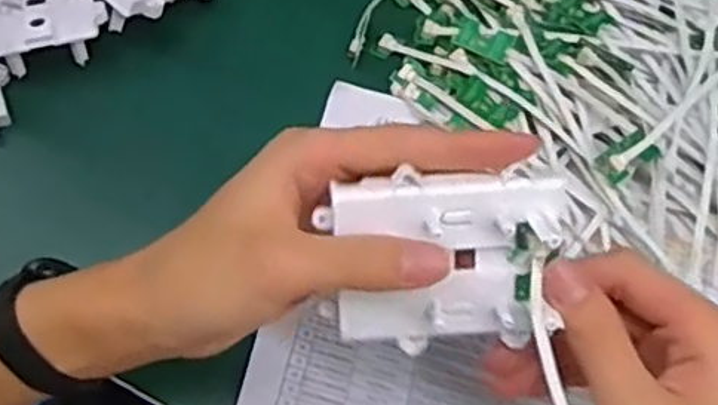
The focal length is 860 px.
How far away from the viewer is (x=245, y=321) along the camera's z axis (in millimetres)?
305

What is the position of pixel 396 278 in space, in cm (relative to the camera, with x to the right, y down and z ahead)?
(1.3, 2.6, 29.3)

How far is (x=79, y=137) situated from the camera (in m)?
0.458

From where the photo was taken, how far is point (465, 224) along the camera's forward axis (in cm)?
30.9

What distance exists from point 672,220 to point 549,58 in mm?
102

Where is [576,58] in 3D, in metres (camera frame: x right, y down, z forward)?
(0.111, -0.074, 0.447)

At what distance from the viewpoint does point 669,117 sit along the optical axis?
42.9 cm

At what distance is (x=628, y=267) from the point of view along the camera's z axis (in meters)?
0.316

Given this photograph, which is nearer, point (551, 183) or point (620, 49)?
point (551, 183)

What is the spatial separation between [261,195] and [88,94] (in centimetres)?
19.2

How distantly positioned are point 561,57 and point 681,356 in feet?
0.638

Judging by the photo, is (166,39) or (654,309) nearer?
(654,309)

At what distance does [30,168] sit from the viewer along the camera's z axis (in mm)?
453

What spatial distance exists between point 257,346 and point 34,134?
17.1 centimetres

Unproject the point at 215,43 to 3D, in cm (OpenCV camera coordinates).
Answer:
(-8.2, -9.1, 48.7)

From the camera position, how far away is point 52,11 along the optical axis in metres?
0.446

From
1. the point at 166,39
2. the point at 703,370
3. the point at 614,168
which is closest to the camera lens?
the point at 703,370

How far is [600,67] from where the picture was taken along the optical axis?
445 millimetres

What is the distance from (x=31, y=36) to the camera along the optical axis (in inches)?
16.96

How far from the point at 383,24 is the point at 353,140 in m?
0.172

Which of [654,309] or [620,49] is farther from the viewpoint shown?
[620,49]

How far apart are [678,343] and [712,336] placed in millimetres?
11

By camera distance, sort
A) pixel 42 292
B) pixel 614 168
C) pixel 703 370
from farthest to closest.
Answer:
pixel 614 168 → pixel 42 292 → pixel 703 370
